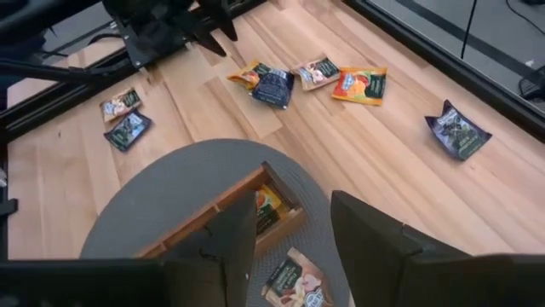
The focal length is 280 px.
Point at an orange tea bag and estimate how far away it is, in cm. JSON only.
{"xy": [362, 81], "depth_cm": 43.9}
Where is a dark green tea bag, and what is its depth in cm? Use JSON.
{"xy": [462, 137], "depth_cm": 36.2}
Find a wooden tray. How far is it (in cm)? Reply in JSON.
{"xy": [264, 176], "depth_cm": 35.3}
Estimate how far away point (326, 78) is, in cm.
46.3
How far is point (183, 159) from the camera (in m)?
0.44
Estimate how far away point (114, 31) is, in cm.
64.6
